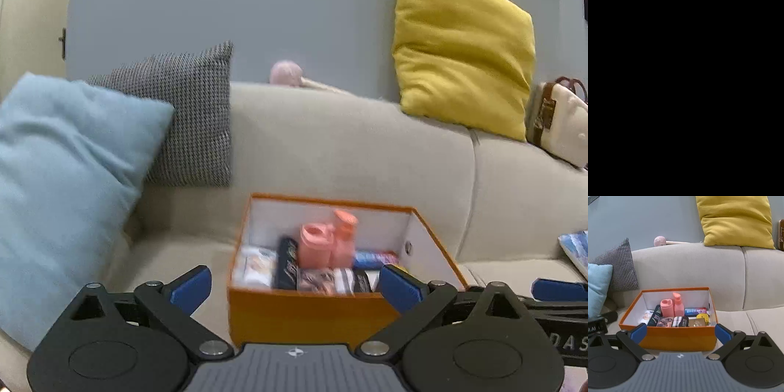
| the dark flat pack @ (655,318) distance from viewpoint | 43.4 centimeters. |
| the pink pump bottle @ (679,306) camera depth | 45.3 centimeters. |
| the blue tube @ (695,311) range from camera | 47.7 centimeters. |
